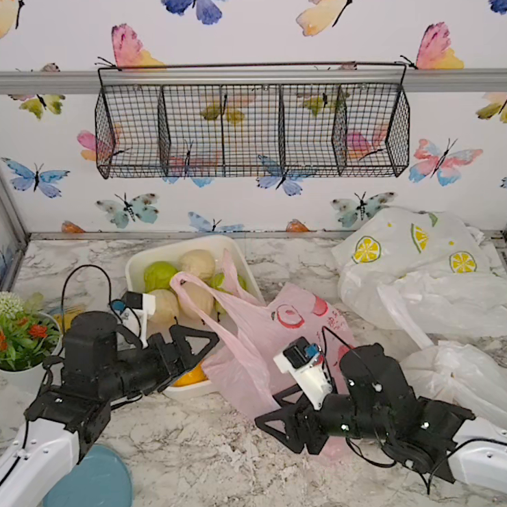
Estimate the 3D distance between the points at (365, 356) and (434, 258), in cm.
58.0
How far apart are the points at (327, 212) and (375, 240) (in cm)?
18.3
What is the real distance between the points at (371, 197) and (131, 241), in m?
0.570
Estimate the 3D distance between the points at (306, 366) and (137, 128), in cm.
60.1
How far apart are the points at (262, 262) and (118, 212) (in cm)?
36.4
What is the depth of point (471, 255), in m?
1.118
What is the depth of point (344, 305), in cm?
107.9
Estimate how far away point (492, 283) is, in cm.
109.0
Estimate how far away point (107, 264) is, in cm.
119.0
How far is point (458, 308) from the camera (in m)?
1.067
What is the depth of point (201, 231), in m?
1.271
